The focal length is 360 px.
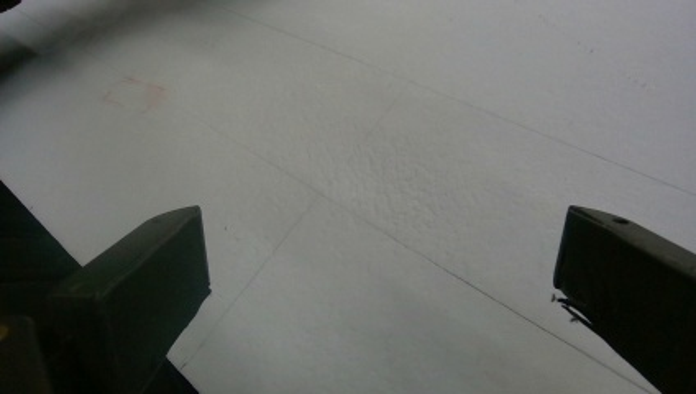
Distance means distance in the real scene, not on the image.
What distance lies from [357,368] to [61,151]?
0.244 metres

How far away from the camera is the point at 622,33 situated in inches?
8.50

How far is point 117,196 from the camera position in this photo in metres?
0.219

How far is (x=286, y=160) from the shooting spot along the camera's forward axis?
21.2 centimetres

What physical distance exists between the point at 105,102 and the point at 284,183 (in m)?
0.163

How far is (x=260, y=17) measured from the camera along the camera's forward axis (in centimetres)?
27.7

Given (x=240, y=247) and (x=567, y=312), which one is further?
(x=240, y=247)

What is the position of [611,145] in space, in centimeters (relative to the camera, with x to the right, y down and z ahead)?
(13.7, -2.7, 18.4)

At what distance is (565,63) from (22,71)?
406 millimetres

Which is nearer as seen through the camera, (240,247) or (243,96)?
(240,247)

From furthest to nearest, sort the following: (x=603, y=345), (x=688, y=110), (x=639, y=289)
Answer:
(x=688, y=110), (x=603, y=345), (x=639, y=289)

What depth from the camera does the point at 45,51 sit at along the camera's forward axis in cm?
29.9

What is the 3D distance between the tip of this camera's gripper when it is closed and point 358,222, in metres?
0.075

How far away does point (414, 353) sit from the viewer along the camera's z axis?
0.508 feet

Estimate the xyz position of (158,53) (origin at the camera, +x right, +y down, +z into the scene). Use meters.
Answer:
(-0.147, -0.112, 0.276)

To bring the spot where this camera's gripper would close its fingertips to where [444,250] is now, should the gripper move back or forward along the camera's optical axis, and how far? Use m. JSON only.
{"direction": "forward", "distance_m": 0.061}

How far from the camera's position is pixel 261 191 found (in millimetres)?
205

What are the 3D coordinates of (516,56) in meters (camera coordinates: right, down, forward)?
(0.105, -0.087, 0.220)

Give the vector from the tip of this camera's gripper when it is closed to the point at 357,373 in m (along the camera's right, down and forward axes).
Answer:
(-0.005, 0.071, 0.043)

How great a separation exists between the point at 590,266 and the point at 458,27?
205 millimetres

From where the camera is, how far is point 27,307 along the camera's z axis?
0.191 meters

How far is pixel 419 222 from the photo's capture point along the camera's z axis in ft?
0.595

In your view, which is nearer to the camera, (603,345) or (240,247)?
(603,345)

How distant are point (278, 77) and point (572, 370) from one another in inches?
8.98

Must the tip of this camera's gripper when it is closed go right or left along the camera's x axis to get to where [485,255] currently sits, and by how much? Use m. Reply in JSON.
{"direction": "right", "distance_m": 0.056}

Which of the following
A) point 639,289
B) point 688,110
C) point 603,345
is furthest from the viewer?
point 688,110
